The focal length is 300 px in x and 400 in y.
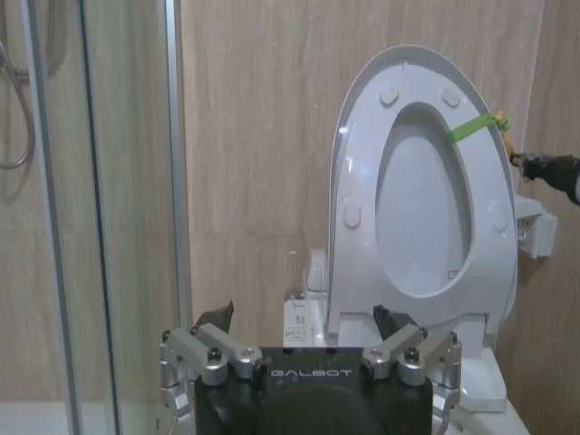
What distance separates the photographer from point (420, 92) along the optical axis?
0.62 metres

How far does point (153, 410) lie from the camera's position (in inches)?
33.81

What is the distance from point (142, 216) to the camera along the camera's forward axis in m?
0.74

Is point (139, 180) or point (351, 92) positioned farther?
point (139, 180)

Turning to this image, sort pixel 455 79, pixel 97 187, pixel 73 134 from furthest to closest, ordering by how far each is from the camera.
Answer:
pixel 455 79 → pixel 97 187 → pixel 73 134

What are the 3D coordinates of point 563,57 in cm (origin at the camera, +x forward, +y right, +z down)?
(81.1, 75.0, -34.2)

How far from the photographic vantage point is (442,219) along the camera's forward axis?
2.150 feet

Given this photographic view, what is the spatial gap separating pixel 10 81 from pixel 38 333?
22.88 inches

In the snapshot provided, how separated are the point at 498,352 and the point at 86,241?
1.23 meters

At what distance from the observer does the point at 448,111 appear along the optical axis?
2.007 ft

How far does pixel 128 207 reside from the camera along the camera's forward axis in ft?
2.20

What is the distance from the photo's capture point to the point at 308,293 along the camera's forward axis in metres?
0.76

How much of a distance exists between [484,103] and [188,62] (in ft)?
2.54

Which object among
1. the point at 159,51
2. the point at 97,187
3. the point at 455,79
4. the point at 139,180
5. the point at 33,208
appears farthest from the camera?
the point at 33,208

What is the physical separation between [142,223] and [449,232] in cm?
73.9

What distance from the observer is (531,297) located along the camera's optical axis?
90.6cm

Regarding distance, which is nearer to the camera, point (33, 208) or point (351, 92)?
point (351, 92)

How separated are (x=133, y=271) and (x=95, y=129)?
0.27 metres

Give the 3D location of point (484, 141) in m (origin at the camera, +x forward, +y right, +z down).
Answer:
(0.604, 0.397, -0.124)

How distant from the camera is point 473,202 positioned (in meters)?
0.59

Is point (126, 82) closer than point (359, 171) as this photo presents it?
No

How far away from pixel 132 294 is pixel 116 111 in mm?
313

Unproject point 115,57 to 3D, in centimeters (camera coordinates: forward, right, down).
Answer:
(61.6, -37.6, -26.0)
